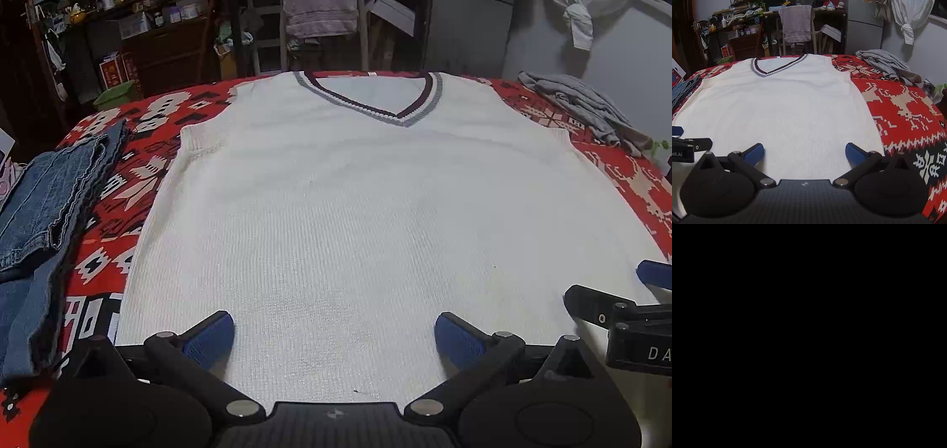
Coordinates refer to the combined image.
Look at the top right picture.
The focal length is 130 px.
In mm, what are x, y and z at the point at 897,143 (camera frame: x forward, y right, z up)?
(150, 139, -46)

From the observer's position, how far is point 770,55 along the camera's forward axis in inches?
59.93

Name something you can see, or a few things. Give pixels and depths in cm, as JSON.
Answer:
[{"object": "crumpled grey garment", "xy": [888, 67], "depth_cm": 31.6}, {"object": "grey cabinet", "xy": [862, 34], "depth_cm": 122.4}, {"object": "towel", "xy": [797, 25], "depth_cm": 95.5}, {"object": "red patterned bedspread", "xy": [903, 107], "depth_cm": 21.0}, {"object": "white knitted V-neck vest", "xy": [782, 110], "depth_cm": 19.9}]

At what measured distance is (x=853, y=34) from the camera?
1.238 metres

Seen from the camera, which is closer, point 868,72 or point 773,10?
point 868,72

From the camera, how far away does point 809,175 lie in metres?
0.127

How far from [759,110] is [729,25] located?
75.78 inches

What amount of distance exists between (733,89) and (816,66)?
0.753 feet

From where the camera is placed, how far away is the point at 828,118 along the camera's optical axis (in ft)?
0.606

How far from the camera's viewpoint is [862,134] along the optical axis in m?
0.159

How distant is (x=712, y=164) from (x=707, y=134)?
0.150 metres

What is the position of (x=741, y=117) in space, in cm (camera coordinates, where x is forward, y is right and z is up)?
(19.4, -10.5, -0.7)

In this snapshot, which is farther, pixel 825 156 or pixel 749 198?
pixel 825 156

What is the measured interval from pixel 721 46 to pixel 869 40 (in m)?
2.421

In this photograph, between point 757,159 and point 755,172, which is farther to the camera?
point 757,159

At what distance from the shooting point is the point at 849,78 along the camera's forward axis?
26.9 cm

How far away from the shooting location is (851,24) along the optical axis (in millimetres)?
1151

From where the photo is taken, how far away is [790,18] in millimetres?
915
